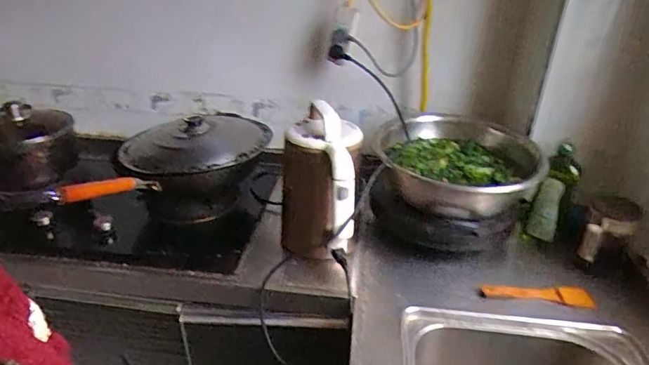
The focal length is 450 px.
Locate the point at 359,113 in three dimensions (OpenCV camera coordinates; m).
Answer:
(0.092, -0.183, 1.179)

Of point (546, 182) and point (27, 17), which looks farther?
point (27, 17)

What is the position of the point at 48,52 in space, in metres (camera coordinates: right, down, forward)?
(-0.774, -0.363, 1.250)

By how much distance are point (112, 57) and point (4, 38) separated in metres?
0.276

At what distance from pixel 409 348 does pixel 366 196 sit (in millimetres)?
347

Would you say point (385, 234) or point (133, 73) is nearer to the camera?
point (385, 234)

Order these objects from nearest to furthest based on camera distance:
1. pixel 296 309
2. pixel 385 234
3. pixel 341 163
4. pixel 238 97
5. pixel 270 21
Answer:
pixel 341 163
pixel 296 309
pixel 385 234
pixel 270 21
pixel 238 97

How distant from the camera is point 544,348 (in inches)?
30.38

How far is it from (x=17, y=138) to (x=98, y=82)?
0.327m

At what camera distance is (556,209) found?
0.977m

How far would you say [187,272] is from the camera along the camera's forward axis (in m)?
0.866

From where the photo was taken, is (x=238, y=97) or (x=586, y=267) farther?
(x=238, y=97)

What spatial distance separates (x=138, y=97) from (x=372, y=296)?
0.882 meters

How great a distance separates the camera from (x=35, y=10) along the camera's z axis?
4.015 ft

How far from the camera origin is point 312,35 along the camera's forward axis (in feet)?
3.529

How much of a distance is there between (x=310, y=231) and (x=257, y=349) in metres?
0.249

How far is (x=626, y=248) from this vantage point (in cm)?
86.1

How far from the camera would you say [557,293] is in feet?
2.737

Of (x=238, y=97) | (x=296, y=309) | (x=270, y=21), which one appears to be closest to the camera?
(x=296, y=309)

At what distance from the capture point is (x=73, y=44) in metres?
1.263

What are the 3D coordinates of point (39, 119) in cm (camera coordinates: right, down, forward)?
(-67.8, -15.0, 106.3)

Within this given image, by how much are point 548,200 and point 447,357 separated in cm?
41.2

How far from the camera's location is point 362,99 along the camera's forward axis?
1.120 m
